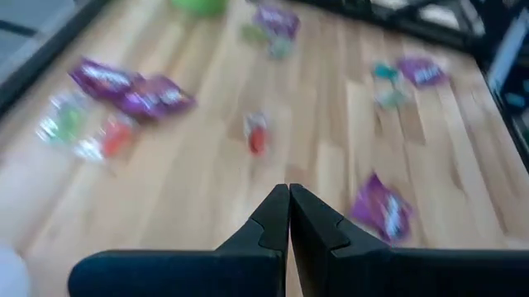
The span of the purple packet seen at (381,209) from edge to edge is 7.5 cm.
Of the pair the purple packet seen at (381,209) and the magenta-purple packet seen at (421,70), the one farther out is the magenta-purple packet.
